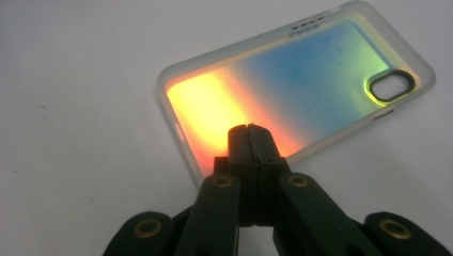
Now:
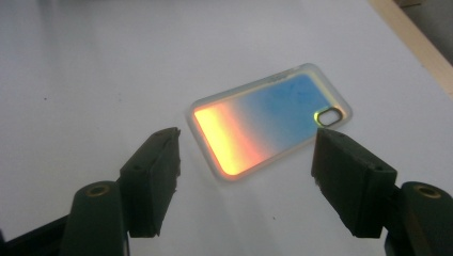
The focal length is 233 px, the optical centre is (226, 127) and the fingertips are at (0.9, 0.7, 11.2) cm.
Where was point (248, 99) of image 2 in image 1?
[254, 63]
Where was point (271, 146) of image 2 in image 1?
[294, 135]
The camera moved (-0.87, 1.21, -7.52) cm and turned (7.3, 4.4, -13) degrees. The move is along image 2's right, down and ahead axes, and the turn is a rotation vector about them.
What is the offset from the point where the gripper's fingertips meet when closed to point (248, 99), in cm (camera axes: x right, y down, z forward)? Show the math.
Same point in image 1: (254, 63)
Lens distortion: small
Corrected for the turn = (254, 63) rotated by (-7.3, -4.4, 13) degrees = (246, 100)
Parallax in x = 246 − 248 = -2 px, too small to triangulate
Depth ≈ 22.8 cm
Right of the camera = (x − centre x) × depth / focal length = (248 − 226) × 22.8 / 233 = 2.2 cm
Down from the camera = (y − centre y) × depth / focal length = (99 − 127) × 22.8 / 233 = -2.7 cm
From the fingertips = (right, down, depth) − fingertips = (2.2, -2.7, 22.8) − (0.9, 0.7, 11.2) = (1.3, -3.4, 11.6) cm
Would the fingertips close on that exact spot? no
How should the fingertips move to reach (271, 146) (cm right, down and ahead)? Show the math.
Same point in image 1: (294, 135)
Lens distortion: small
Corrected for the turn = (294, 135) rotated by (-7.3, -4.4, 13) degrees = (269, 177)
Parallax in y = 177 − 146 = 31 px
Pixels from centre = 177 − 127 = 50 px
Depth = (focal length × move down − pixels from centre × move ahead) / parallax = (233 × 1.21 − 50 × (-7.52)) / 31 = (281.93 − (-376)) / 31 = 657.93 / 31 = 21.2 cm
Right of the camera = (x − centre x) × depth / focal length = (271 − 226) × 21.2 / 233 = 4.1 cm
Down from the camera = (y − centre y) × depth / focal length = (146 − 127) × 21.2 / 233 = 1.7 cm
From the fingertips = (right, down, depth) − fingertips = (4.1, 1.7, 21.2) − (0.9, 0.7, 11.2) = (3.2, 1.0, 10.0) cm
Would the fingertips close on that exact spot? no
